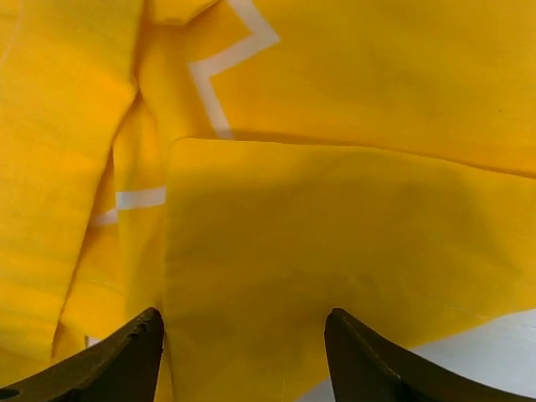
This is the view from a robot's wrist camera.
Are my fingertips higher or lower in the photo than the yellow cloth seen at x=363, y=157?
Lower

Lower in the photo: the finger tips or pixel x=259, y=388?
Pixel x=259, y=388

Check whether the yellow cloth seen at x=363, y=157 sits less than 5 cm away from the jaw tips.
No

